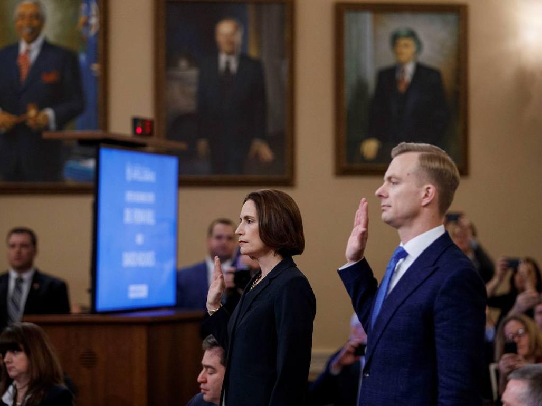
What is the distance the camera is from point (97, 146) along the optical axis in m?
5.23

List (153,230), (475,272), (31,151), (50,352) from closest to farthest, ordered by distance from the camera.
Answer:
(475,272)
(50,352)
(153,230)
(31,151)

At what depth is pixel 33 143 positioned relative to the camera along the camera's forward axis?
738cm

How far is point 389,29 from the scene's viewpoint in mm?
7803

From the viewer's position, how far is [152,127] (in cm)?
583

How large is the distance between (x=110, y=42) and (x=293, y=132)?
1744mm

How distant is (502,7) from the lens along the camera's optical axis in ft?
26.1

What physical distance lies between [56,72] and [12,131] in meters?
0.62

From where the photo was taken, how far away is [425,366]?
2577 mm

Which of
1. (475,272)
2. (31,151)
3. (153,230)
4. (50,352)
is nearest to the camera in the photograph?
(475,272)

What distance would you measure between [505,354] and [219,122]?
133 inches

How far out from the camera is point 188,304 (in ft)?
21.7

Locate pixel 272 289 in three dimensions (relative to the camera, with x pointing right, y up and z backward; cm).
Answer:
(1, -31, -316)

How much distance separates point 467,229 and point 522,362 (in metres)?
2.36

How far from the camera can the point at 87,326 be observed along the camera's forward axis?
5.07m

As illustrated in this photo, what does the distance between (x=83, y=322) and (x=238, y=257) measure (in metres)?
1.54

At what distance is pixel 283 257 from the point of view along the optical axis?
10.7 feet

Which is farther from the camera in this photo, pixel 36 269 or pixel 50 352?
pixel 36 269

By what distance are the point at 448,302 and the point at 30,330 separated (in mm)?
2573

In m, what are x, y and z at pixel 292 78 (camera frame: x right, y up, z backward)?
(0.19, 1.07, -7.66)

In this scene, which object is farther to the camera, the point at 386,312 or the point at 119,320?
the point at 119,320

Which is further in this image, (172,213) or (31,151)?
(31,151)

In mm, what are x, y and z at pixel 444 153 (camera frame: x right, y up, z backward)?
(538, 153, -2755)
